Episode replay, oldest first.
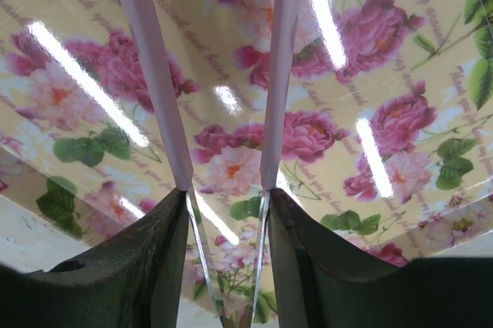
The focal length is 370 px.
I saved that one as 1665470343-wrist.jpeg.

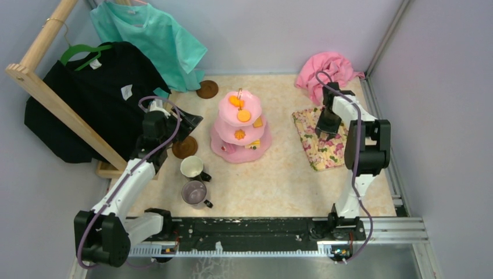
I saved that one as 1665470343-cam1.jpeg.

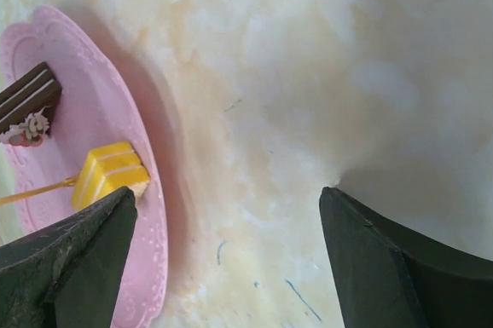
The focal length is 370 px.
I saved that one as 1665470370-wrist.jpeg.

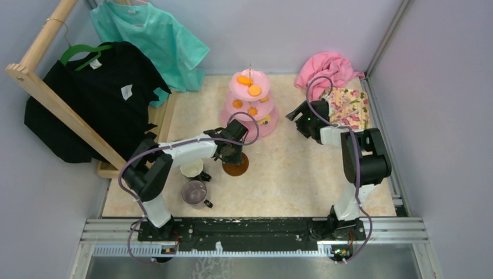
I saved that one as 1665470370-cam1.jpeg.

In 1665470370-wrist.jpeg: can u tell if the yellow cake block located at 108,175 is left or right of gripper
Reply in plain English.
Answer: Left!
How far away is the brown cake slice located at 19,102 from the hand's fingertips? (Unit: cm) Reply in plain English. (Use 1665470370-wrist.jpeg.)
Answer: I'd put it at 23.0 cm.
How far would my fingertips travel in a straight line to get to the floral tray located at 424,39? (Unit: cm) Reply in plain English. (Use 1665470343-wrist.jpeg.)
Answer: Looks like 9.6 cm.
